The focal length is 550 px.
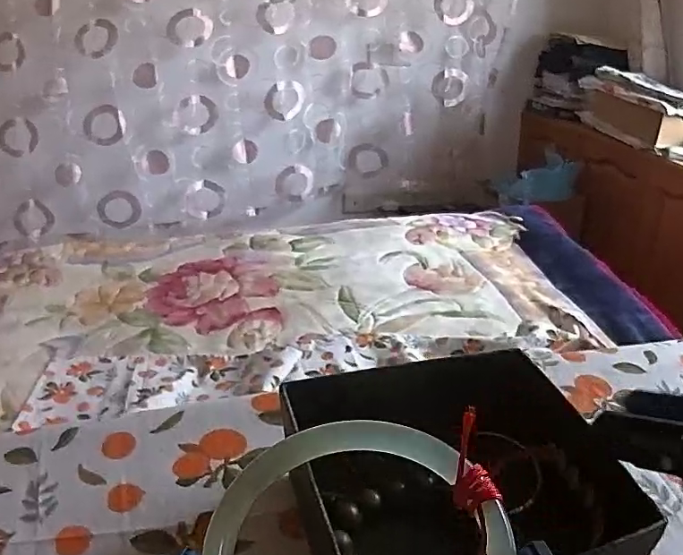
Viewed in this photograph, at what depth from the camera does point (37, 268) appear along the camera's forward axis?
3.736 ft

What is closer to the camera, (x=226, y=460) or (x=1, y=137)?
(x=226, y=460)

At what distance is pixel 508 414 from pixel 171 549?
18.5 cm

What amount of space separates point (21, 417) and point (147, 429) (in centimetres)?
53.4

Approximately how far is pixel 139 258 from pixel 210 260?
0.187 metres

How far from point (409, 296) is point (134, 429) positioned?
2.577ft

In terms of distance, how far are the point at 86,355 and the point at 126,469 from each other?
0.673 m

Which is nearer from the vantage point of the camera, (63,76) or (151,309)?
(151,309)

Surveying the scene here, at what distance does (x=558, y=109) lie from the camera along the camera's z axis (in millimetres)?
2021

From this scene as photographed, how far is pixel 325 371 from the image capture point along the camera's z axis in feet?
2.636

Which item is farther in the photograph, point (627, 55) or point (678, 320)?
point (627, 55)

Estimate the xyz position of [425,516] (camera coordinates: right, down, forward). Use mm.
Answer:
(39, 109, 234)

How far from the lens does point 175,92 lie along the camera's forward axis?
1821mm

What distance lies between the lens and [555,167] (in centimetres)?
183.3

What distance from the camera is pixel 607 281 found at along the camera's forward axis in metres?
1.115

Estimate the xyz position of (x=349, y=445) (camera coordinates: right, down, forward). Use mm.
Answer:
(2, 39, 125)

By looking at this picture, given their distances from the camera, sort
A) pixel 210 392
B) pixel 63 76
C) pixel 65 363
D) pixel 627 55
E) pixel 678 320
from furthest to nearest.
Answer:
pixel 627 55, pixel 63 76, pixel 678 320, pixel 65 363, pixel 210 392

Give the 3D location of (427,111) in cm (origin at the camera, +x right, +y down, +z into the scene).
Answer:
(32.0, -65.5, 205.9)

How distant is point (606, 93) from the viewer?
1.699 m

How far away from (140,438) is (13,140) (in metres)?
1.866

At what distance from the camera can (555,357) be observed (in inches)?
14.56

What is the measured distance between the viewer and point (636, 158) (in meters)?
1.589

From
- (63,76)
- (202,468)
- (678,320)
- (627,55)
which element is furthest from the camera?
(627,55)
